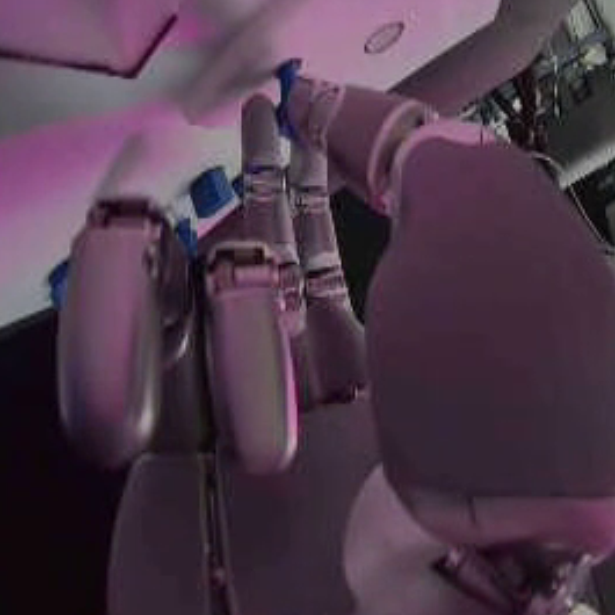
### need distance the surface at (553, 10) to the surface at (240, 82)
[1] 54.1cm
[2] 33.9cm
[2]

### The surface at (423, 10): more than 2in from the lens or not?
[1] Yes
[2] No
[1]

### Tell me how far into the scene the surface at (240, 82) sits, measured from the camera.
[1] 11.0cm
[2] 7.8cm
[1]

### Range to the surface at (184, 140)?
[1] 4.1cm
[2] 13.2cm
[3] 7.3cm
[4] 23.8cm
[2]

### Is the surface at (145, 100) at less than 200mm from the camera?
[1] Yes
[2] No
[1]

